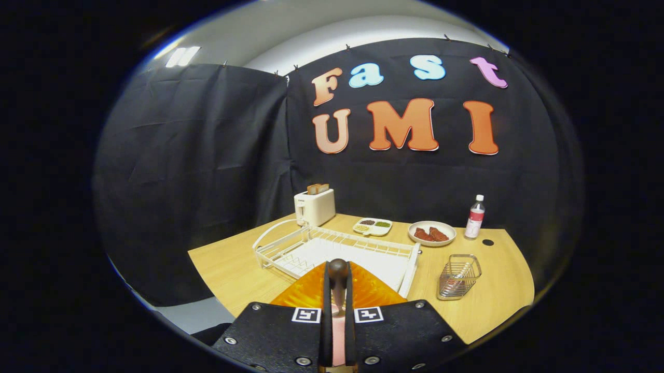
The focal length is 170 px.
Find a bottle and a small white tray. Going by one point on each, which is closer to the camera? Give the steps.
Bottle: pixel (475, 218), depth: about 44.8 cm
Small white tray: pixel (367, 229), depth: about 66.0 cm
Depths: 44.8 < 66.0
Answer: bottle
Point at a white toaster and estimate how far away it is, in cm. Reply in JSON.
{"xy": [314, 206], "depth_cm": 67.4}
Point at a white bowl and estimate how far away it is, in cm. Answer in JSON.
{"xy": [446, 228], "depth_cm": 56.9}
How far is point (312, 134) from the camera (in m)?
1.030
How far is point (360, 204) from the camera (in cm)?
92.9
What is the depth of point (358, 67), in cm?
74.9
